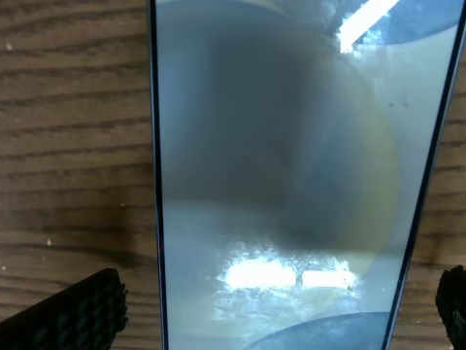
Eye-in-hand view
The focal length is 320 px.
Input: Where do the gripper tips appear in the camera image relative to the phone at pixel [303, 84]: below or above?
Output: below
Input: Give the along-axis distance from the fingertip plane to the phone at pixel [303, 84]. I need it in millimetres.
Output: 16 mm
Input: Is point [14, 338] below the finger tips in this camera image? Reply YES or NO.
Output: YES
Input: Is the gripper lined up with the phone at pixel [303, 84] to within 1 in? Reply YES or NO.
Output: NO
